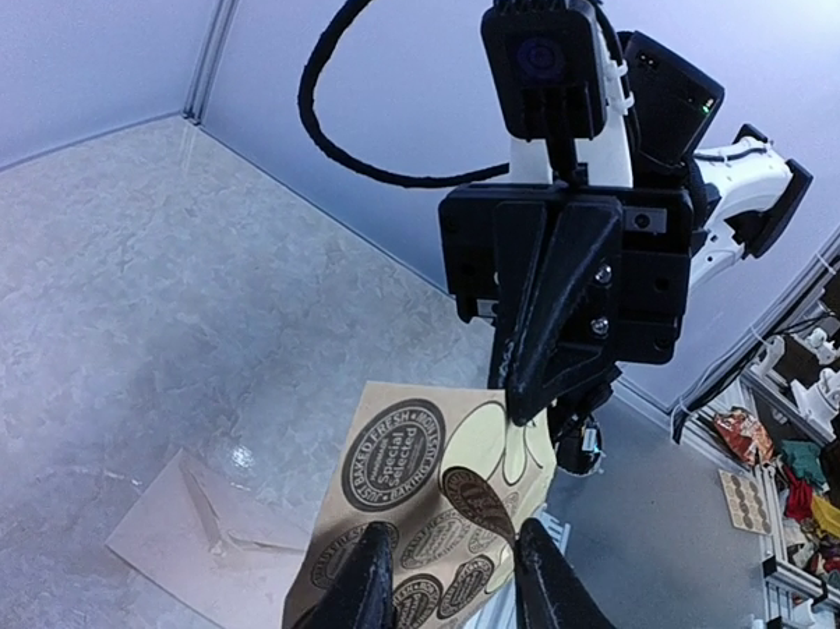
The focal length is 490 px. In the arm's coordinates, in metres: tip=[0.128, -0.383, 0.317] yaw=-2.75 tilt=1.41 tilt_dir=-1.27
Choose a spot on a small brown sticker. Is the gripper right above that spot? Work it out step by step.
Small brown sticker: pixel (395, 453)
Spot straight below the gripper: (428, 559)
Offset right in the image ≈ -0.014 m
Offset up in the image ≈ 0.018 m
Image right, in the arm's axes = (cos(yaw), sin(yaw)) = (cos(-2.75), sin(-2.75)) = (-0.924, -0.382)
Image up, in the arm's axes = (-sin(yaw), cos(yaw)) = (0.382, -0.924)
Move = offset right × image right + offset up × image up = -0.014 × (-0.924, -0.382) + 0.018 × (0.382, -0.924) = (0.020, -0.011) m
New position = tip + move = (0.128, -0.383) + (0.020, -0.011) = (0.148, -0.394) m
Length of the move = √(0.020² + (-0.011)²) = 0.023 m
Lined up (within 0.02 m)? 0.023 ≥ 0.02, so no
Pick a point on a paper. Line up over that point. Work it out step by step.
Paper: pixel (212, 546)
Spot straight below the gripper: (428, 559)
Offset right in the image ≈ -0.052 m
Offset up in the image ≈ 0.097 m
Image right, in the arm's axes = (cos(yaw), sin(yaw)) = (cos(-2.75), sin(-2.75)) = (-0.924, -0.382)
Image up, in the arm's axes = (-sin(yaw), cos(yaw)) = (0.382, -0.924)
Move = offset right × image right + offset up × image up = -0.052 × (-0.924, -0.382) + 0.097 × (0.382, -0.924) = (0.085, -0.070) m
New position = tip + move = (0.128, -0.383) + (0.085, -0.070) = (0.213, -0.453) m
Length of the move = √(0.085² + (-0.070)²) = 0.110 m
Lined up before moving (within 0.02 m)? 0.110 ≥ 0.02, so no
